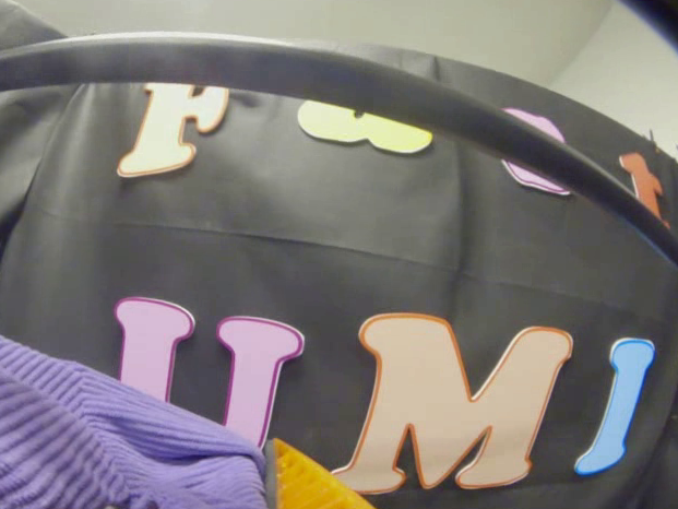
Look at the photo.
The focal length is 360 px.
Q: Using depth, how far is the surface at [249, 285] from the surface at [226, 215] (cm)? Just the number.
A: 13.5
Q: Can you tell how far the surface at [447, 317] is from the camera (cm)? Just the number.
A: 44.8
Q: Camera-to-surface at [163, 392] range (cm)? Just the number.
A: 41.2
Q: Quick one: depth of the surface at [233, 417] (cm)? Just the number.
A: 40.5
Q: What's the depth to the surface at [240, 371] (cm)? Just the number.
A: 42.2
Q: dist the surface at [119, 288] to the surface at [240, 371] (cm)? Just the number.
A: 24.8
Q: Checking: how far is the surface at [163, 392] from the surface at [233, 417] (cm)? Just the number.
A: 11.4
